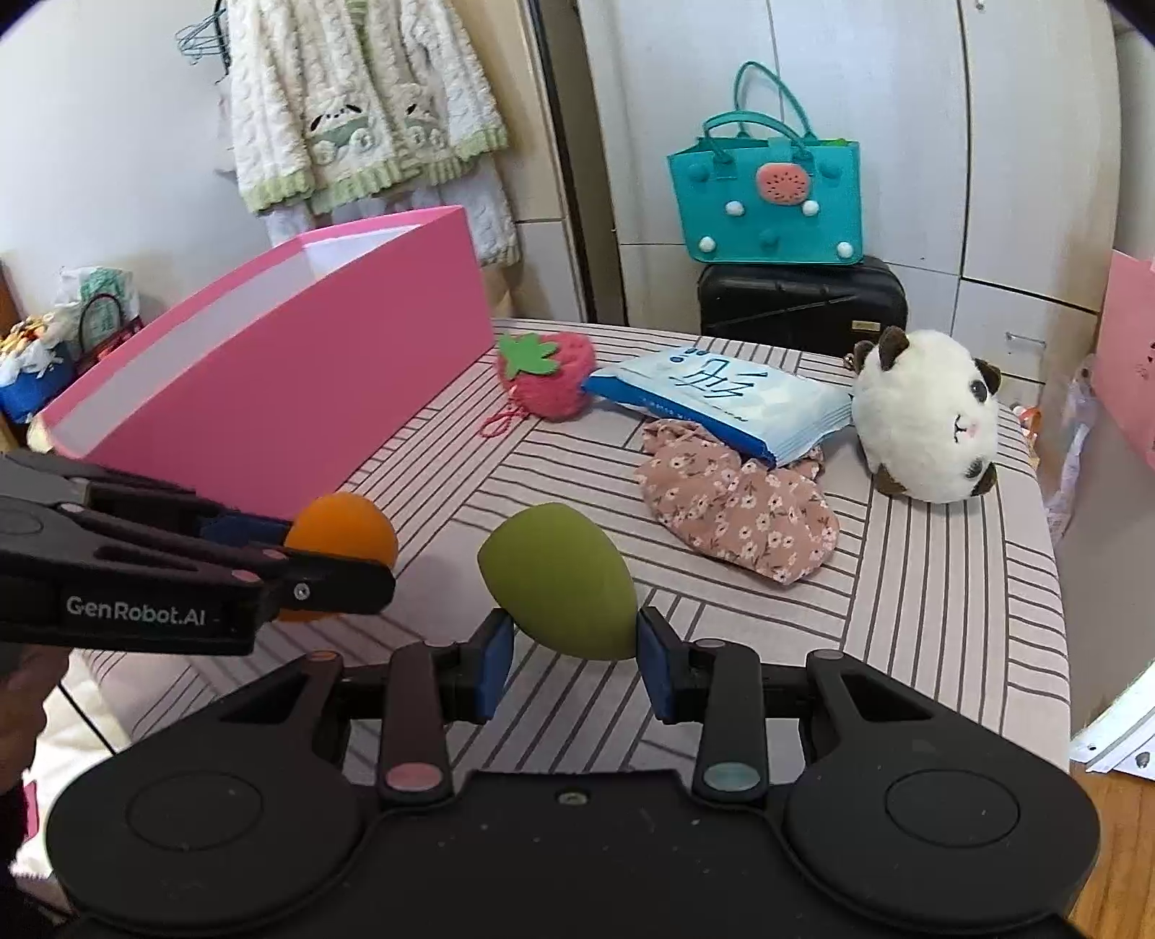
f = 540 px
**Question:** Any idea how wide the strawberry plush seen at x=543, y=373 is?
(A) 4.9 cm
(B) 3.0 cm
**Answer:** A

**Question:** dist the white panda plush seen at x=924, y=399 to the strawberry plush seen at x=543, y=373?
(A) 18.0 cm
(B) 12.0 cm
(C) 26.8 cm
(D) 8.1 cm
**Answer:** A

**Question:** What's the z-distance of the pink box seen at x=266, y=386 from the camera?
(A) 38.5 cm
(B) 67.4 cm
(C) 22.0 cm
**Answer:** C

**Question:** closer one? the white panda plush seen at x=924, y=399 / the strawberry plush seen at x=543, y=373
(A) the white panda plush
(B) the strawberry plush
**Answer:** A

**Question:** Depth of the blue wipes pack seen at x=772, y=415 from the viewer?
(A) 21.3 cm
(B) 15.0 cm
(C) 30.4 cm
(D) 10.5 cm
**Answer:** A

